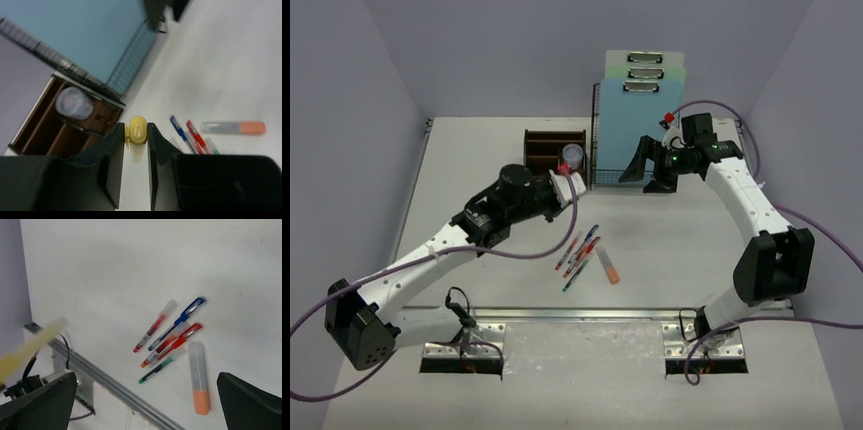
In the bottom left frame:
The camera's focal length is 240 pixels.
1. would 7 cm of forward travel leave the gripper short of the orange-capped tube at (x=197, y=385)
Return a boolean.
True
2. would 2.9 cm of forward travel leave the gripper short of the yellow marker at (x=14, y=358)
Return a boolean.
True
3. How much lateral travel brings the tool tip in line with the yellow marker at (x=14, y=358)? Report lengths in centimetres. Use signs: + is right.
-12.9
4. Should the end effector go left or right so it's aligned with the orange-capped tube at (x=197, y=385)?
right
